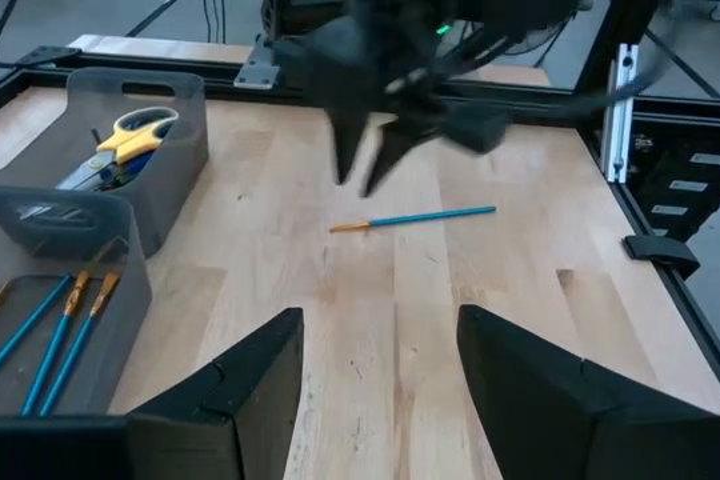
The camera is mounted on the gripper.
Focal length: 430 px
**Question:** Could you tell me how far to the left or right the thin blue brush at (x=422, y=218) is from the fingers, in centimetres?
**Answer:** Right by 6.8 centimetres.

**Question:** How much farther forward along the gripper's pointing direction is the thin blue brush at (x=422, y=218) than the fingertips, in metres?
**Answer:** 0.298 metres.

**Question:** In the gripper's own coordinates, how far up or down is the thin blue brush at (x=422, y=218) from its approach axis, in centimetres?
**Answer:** Down by 6.1 centimetres.

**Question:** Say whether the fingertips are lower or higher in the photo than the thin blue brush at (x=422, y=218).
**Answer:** Lower.

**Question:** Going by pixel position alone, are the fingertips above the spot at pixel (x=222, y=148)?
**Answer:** No.

